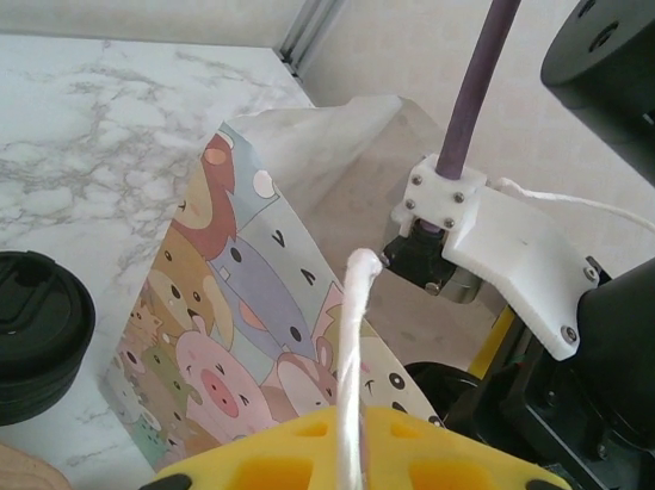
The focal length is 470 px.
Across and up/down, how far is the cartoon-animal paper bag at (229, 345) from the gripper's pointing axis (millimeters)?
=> Go 57 mm left and 49 mm down.
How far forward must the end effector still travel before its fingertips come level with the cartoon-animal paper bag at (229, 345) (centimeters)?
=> Close to 9.3 cm.
